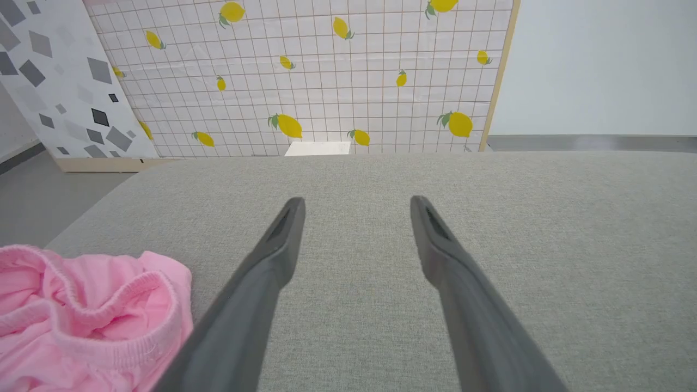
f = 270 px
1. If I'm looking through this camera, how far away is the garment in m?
0.164
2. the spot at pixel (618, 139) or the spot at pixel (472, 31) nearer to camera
spot at pixel (472, 31)
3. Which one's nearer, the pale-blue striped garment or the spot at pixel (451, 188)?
Can't see any pale-blue striped garment
